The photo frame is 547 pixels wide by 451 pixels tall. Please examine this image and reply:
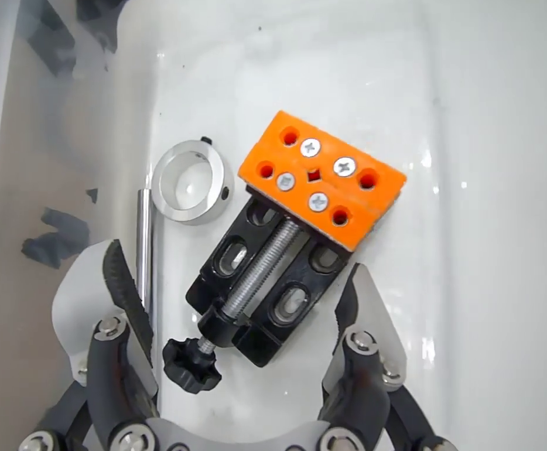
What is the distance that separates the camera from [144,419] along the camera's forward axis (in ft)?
0.19

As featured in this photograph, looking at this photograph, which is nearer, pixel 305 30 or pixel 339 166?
pixel 339 166

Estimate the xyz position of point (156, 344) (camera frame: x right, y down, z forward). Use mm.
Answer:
(-72, 74, 160)

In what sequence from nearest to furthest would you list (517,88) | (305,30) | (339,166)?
(339,166) → (517,88) → (305,30)

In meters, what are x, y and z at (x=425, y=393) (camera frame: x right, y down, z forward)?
(0.071, 0.078, 0.129)

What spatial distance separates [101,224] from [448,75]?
204 mm

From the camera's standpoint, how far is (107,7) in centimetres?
17.6

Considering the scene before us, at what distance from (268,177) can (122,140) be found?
0.12 m

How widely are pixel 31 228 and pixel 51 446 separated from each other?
0.10 meters

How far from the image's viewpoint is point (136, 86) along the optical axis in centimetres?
20.0

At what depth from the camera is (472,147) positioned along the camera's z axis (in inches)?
5.81

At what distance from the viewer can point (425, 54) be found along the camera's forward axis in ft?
0.53

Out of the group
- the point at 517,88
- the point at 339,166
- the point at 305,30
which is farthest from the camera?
the point at 305,30

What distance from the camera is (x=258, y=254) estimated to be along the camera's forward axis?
12.5 centimetres

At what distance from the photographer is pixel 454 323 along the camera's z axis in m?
0.13

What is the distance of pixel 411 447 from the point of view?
7.1 centimetres

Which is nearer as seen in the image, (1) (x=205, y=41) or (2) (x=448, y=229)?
(2) (x=448, y=229)

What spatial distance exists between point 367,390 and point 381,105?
14.0 cm

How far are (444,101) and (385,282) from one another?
0.09 metres

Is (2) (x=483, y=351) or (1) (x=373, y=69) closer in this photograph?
(2) (x=483, y=351)

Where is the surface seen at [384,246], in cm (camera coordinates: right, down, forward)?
(5.4, 1.1, 14.7)

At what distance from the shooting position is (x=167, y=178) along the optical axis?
175 millimetres

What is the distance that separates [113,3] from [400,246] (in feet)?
0.75
